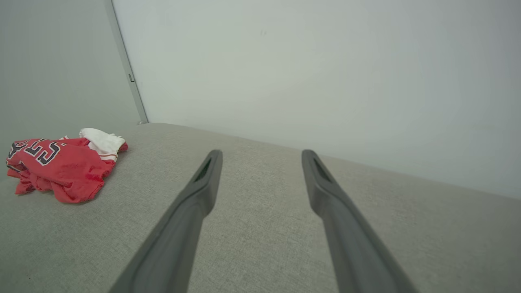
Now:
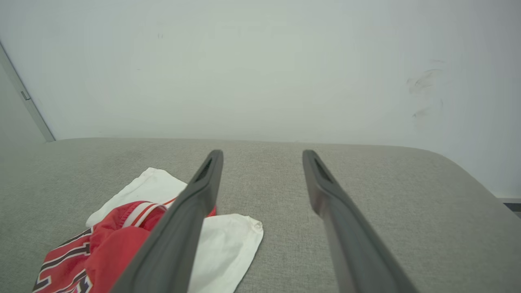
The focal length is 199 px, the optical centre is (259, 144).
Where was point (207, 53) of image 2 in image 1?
[309, 55]
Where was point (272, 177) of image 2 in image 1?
[392, 222]
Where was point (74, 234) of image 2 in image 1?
hidden
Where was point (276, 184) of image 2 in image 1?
[401, 234]
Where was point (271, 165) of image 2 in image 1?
[387, 204]
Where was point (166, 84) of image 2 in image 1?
[258, 84]
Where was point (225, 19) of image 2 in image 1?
[340, 18]
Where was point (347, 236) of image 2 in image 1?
on the gripper
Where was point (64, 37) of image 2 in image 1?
[173, 29]
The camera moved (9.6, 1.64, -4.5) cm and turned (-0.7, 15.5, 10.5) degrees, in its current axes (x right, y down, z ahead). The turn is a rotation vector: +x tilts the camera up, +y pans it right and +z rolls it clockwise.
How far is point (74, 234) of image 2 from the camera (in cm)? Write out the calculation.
Same point in image 1: hidden, so can't triangulate
Estimated depth ≈ 25.8 cm
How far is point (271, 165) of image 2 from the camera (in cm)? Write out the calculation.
Same point in image 1: (387, 204)
Lens distortion: small
With the camera's turn undone = (387, 204) rotated by (0.7, -15.5, -10.5) degrees = (328, 177)
Parallax in x = 328 − 271 = 57 px
Pixels from centre = 328 − 259 = 69 px
Depth = (focal length × move right − pixels from centre × move ahead) ÷ parallax = (199 × 9.6 − 69 × (-4.5)) ÷ 57 = (1910.4 − (-310.5)) ÷ 57 = 2220.9 ÷ 57 = 39.0 cm
